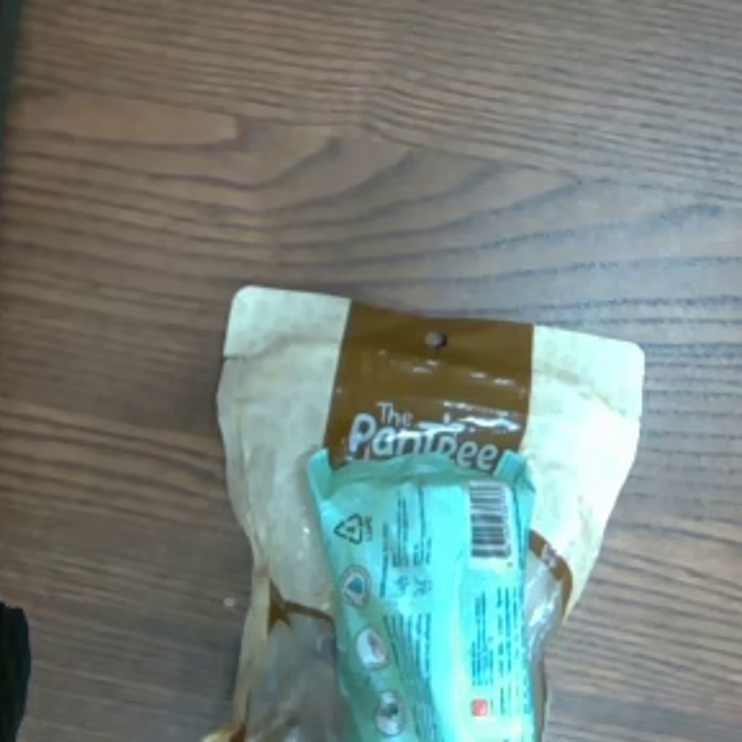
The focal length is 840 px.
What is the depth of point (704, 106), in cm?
31.6
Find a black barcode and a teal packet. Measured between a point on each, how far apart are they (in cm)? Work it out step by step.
Black barcode: pixel (491, 494), depth ≈ 27.5 cm
Teal packet: pixel (422, 517), depth ≈ 26.6 cm
Difference in the image plane ≈ 2.4 cm
Depth difference = 27.5 - 26.6 = 0.9 cm
Total distance = √(difference in the image plane² + depth difference²) = √(2.4² + 0.9²) = 2.6 cm
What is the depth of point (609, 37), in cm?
31.7
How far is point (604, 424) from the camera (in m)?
0.303
